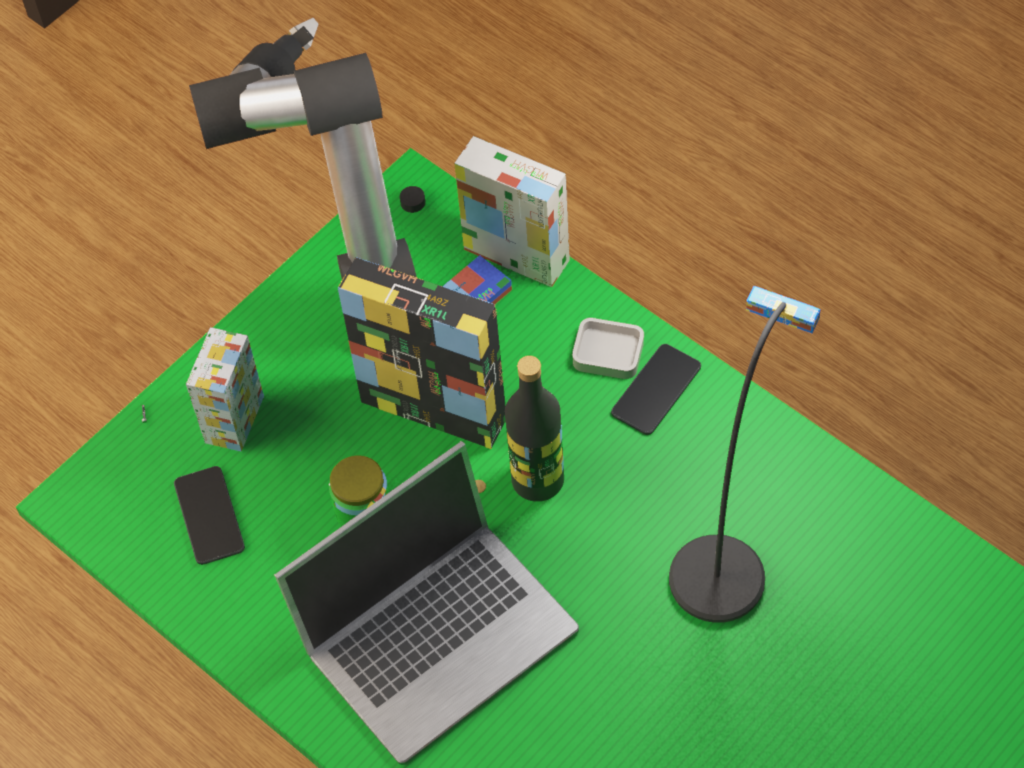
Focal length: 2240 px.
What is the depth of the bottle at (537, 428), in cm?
305.5
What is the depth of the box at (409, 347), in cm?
312.2
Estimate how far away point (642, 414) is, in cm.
324.4
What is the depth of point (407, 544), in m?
3.057
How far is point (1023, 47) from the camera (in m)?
4.641
